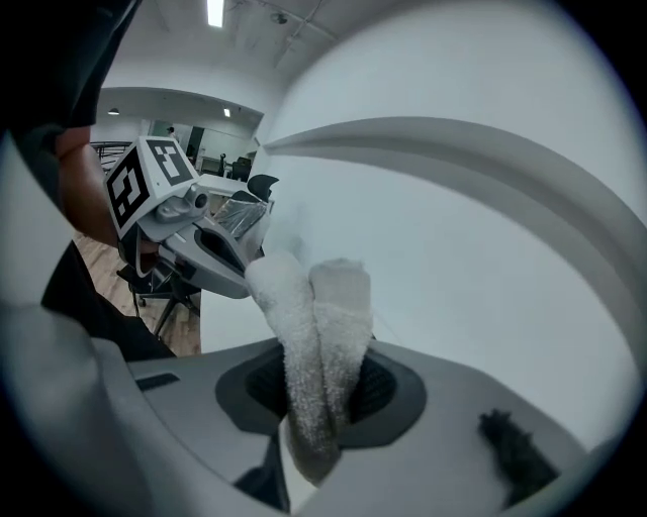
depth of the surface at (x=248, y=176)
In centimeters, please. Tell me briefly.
Close to 295.7 cm.
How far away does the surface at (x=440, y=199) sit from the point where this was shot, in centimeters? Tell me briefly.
Close to 42.7 cm.
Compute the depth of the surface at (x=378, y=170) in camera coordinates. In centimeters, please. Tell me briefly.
About 63.4 cm.
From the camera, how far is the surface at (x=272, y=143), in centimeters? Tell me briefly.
Somewhere near 186.5 cm.
